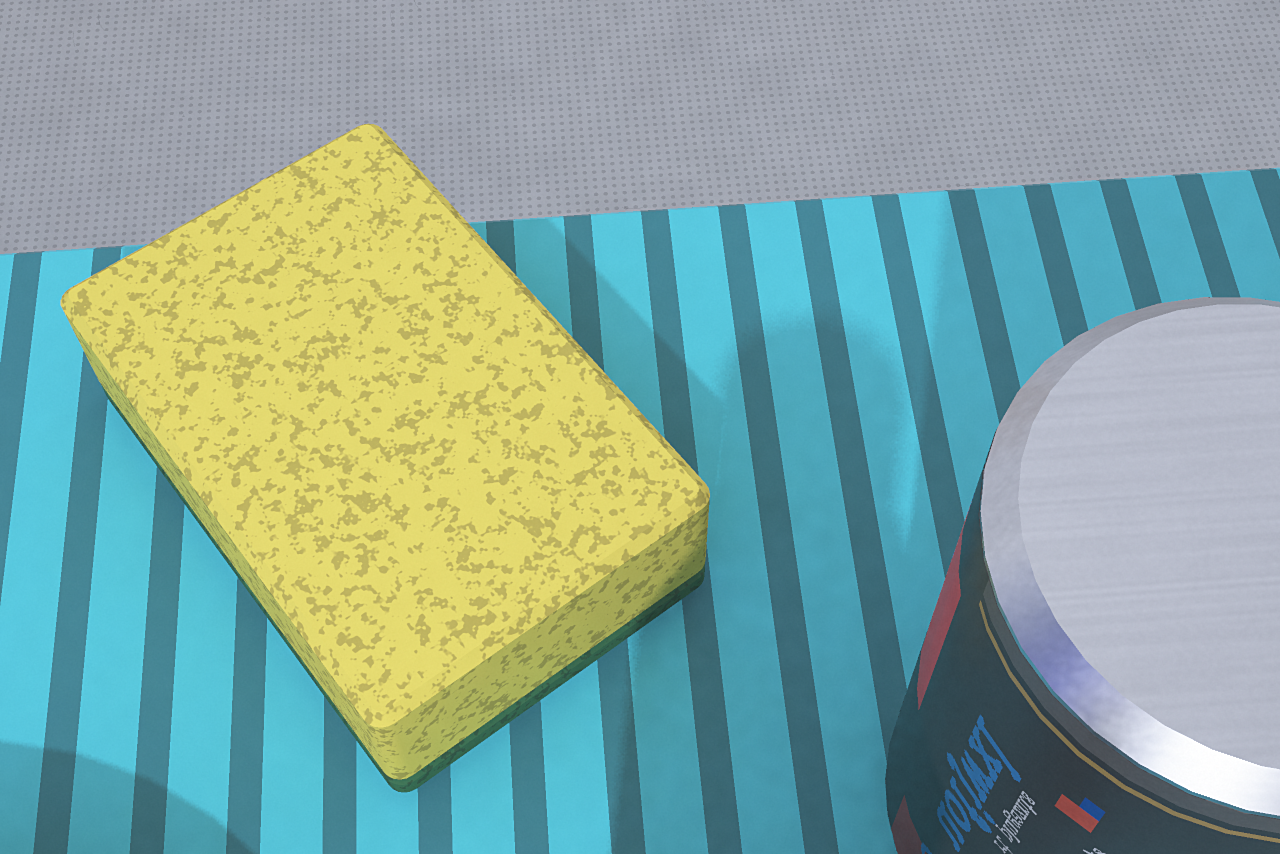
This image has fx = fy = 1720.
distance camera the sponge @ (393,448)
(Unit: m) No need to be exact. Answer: Approx. 0.31 m
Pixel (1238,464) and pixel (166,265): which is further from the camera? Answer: Pixel (166,265)
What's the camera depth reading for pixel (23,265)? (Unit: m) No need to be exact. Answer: Approx. 0.37 m
